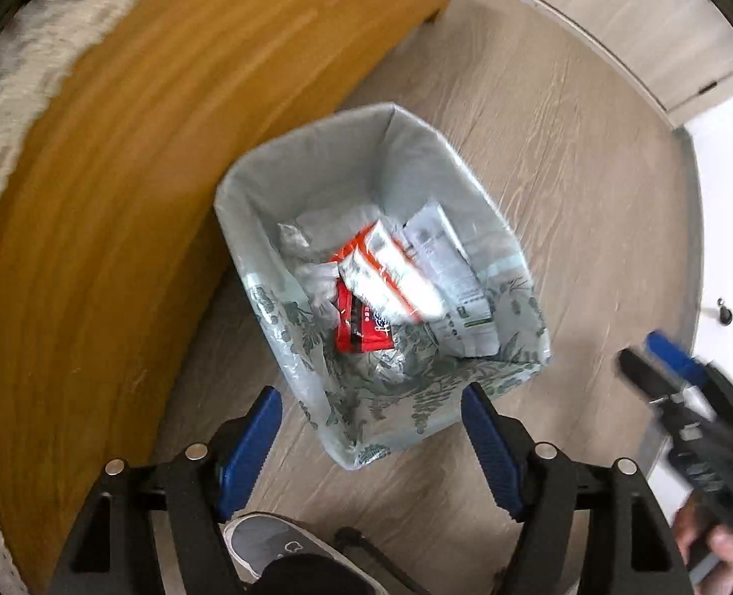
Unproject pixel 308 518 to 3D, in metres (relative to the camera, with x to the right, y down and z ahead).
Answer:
(-0.091, 0.341, 0.386)

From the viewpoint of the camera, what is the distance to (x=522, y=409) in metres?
0.41

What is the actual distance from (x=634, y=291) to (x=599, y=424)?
0.967 feet

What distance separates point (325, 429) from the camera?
0.17 m

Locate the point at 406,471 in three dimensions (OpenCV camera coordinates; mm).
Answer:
(60, 260, 409)

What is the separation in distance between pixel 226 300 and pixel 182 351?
0.10 m

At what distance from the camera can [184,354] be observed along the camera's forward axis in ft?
1.17

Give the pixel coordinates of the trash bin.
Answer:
[374,405]

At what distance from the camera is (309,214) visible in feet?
1.20

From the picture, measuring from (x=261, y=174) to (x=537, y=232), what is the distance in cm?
43.5

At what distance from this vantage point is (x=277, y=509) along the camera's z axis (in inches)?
15.05

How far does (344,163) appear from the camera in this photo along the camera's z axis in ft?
1.04

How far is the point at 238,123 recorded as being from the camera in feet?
0.66

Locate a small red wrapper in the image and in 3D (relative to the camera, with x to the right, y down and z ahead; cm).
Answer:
(361,325), at (-0.6, 3.2, 35.2)

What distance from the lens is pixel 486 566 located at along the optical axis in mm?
397

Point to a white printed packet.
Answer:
(449, 280)

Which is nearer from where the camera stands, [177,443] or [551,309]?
[177,443]

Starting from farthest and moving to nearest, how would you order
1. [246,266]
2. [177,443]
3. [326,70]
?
[177,443] > [326,70] > [246,266]

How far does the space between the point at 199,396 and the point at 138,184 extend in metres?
0.34

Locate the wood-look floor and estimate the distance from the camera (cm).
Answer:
(549,140), 49.9 cm

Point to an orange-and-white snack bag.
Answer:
[388,274]

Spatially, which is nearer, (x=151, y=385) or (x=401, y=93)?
(x=151, y=385)
